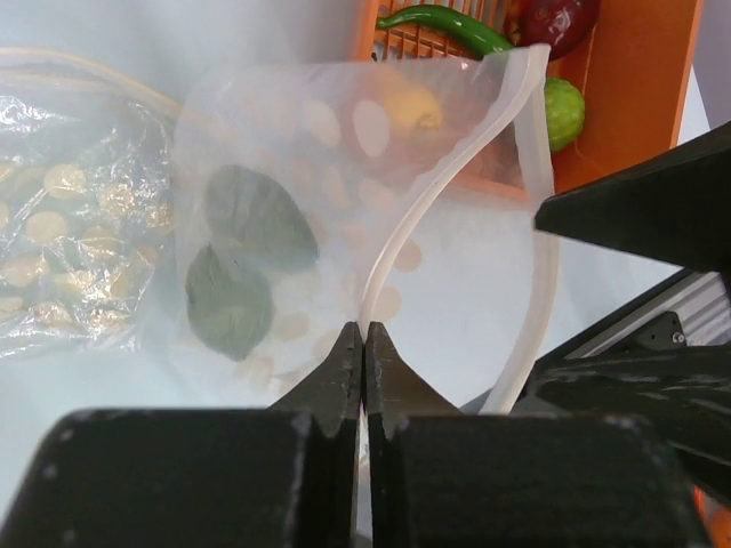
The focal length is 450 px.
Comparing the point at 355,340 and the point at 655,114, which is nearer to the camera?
the point at 355,340

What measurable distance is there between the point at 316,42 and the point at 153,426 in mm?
472

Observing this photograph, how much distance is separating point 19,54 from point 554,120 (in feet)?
1.551

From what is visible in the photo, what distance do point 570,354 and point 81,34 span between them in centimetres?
61.5

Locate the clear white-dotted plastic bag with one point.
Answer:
(286, 137)

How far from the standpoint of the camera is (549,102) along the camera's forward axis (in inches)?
17.01

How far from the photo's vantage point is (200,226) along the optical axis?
0.404 m

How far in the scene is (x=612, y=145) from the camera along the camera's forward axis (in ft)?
1.381

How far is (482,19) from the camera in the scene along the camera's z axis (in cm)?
47.8

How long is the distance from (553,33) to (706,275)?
409 mm

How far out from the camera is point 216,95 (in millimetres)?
412

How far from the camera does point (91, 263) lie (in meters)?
0.387

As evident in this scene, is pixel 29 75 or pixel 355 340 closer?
pixel 355 340

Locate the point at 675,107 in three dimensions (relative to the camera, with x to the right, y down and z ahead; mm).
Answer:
(255, -135, 368)

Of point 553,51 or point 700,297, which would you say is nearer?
point 553,51

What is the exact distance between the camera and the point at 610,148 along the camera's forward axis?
1.386 ft

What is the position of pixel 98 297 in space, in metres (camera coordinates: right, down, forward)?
(-0.238, 0.024, 0.392)

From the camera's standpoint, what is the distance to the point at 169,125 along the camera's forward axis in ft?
1.332
